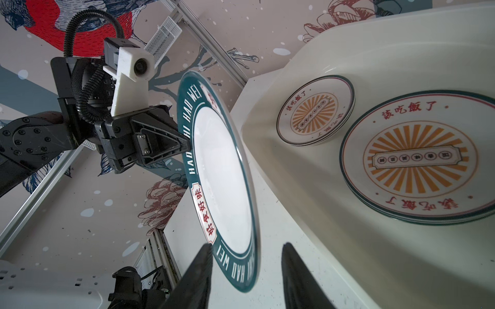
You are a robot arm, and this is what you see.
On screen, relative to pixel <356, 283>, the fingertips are higher.
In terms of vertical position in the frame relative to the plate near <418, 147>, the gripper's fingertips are further down.
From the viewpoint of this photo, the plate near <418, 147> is 23.9 cm away.
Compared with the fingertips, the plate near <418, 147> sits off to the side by 23.9 cm to the right.
